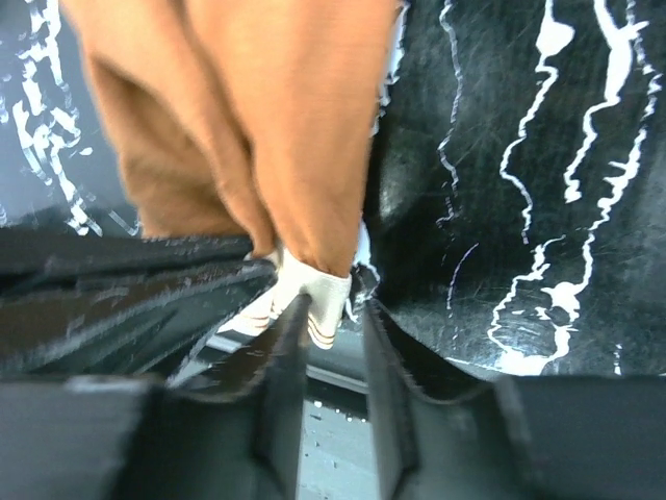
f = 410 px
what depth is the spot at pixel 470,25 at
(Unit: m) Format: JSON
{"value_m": 0.101}

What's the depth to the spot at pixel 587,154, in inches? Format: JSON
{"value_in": 4.0}

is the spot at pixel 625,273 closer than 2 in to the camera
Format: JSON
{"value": false}

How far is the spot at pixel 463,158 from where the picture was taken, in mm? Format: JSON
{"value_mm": 115}

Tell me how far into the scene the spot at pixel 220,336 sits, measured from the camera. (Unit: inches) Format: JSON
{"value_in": 8.5}

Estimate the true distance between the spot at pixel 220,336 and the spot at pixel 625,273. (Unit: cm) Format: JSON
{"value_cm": 18.1}

